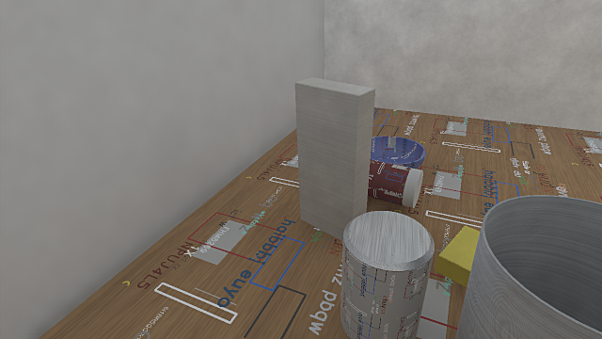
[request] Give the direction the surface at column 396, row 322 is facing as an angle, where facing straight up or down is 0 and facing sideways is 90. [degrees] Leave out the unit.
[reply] 90
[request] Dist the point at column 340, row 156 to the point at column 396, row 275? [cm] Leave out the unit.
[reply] 16.2
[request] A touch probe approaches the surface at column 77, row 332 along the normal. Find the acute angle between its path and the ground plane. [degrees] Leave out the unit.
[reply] 90
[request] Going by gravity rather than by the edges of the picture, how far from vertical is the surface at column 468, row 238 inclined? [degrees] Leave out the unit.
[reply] 90
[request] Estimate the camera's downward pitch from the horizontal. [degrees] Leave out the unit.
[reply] 29
